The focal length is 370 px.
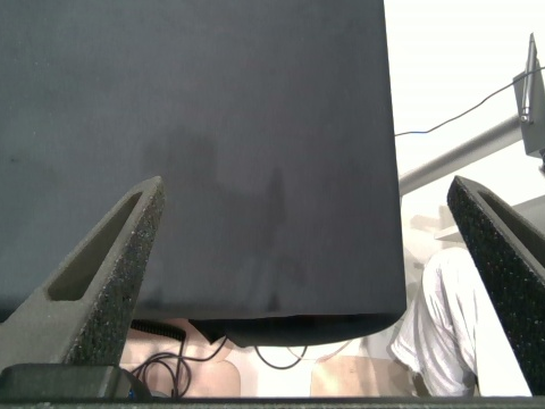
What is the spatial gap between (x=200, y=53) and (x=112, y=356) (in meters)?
0.342

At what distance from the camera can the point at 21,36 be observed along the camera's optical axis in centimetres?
32.2

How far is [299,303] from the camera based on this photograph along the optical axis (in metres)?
0.335

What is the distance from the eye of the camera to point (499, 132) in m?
0.727

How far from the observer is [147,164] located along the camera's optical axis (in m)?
0.326

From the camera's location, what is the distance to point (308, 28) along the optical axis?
16.57 inches

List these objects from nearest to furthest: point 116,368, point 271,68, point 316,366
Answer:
point 116,368 → point 271,68 → point 316,366

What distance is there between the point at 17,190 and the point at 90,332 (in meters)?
0.273

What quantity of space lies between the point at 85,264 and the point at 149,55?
318 millimetres

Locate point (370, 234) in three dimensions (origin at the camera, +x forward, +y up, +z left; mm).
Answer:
(374, -31, -99)

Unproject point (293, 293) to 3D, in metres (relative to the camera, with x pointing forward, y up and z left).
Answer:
(0.336, -0.081, -0.019)

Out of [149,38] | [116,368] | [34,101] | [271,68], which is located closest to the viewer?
[116,368]

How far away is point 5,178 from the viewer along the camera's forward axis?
289 millimetres

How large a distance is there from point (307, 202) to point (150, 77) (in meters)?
0.191

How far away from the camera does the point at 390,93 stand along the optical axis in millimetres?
431

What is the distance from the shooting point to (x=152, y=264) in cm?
30.6

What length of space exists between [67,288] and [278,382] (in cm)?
108.4

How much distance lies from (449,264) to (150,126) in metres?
0.743

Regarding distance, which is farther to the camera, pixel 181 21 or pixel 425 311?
pixel 425 311

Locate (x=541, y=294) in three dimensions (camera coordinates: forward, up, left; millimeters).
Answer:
(81, -20, -60)

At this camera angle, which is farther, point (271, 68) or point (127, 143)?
point (271, 68)

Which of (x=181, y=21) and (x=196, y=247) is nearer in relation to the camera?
(x=196, y=247)

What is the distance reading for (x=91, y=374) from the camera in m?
0.061
